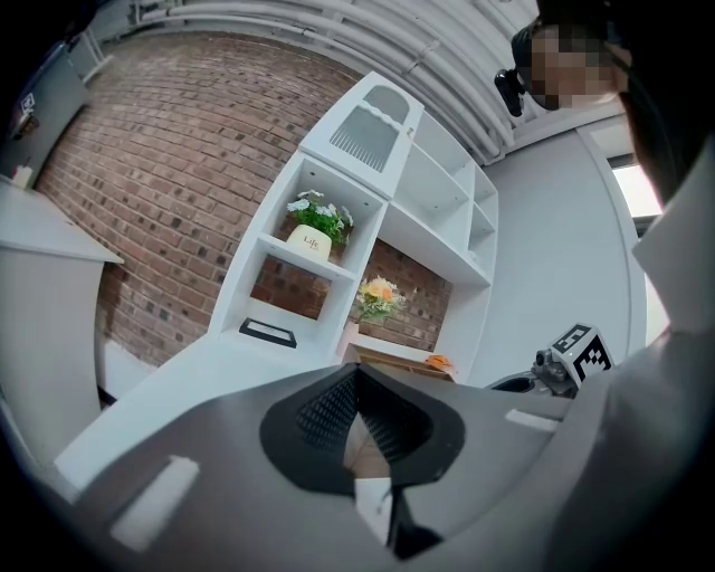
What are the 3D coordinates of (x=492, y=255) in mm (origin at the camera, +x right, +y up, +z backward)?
(733, 153, -770)

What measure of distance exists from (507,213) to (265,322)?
5.854 feet

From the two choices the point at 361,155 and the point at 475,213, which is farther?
the point at 475,213

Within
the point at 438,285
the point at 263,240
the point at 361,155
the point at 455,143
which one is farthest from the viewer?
the point at 438,285

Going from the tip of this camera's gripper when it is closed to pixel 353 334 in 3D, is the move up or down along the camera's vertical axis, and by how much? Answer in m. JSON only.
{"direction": "down", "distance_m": 0.125}

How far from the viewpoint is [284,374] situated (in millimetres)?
288

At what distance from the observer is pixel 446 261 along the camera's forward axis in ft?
2.341

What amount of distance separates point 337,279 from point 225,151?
0.779 m

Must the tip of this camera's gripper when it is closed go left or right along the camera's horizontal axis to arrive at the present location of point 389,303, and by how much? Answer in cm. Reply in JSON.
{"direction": "right", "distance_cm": 9.0}

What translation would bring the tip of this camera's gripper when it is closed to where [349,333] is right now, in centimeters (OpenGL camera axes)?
(-3.7, -12.0, -45.7)

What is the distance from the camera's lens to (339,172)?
0.412 metres

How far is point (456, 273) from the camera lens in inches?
30.90

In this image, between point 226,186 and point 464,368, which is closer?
point 226,186

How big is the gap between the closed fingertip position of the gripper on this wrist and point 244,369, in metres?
0.267

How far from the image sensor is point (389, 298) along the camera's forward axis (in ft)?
1.662

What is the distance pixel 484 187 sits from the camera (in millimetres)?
836

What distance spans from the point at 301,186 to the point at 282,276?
0.353 meters

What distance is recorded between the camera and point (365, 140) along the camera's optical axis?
43.6 cm

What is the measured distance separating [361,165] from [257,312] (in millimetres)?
573

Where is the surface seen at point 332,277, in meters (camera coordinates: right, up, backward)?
(-0.086, 0.019, -0.570)

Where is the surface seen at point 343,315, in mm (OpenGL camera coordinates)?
(-35, -82, -421)

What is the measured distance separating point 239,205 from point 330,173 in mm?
435

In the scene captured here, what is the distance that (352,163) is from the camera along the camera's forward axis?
16.31 inches

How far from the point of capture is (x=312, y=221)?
1.454 ft

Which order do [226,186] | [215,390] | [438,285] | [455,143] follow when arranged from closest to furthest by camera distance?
[215,390], [226,186], [455,143], [438,285]

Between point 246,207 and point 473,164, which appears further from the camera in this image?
point 473,164

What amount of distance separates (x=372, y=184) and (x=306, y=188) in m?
0.218
